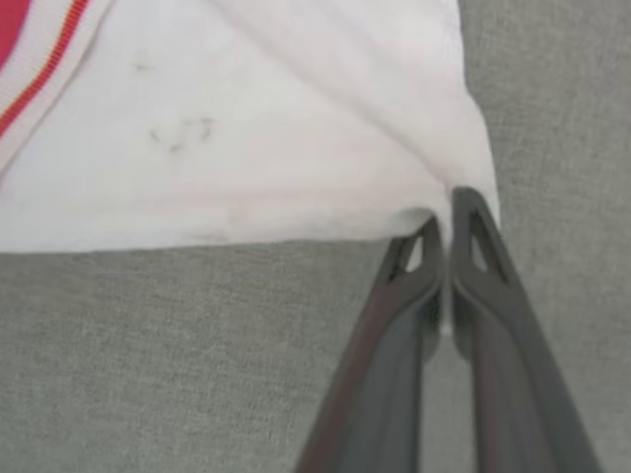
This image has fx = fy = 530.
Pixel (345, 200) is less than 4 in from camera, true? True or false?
false
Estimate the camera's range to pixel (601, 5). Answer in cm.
roughly 17 cm
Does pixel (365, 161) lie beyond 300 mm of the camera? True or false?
false
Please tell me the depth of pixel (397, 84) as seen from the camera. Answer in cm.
roughly 16 cm
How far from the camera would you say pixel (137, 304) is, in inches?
roughly 7 in
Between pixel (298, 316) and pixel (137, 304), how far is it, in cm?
roughly 5 cm
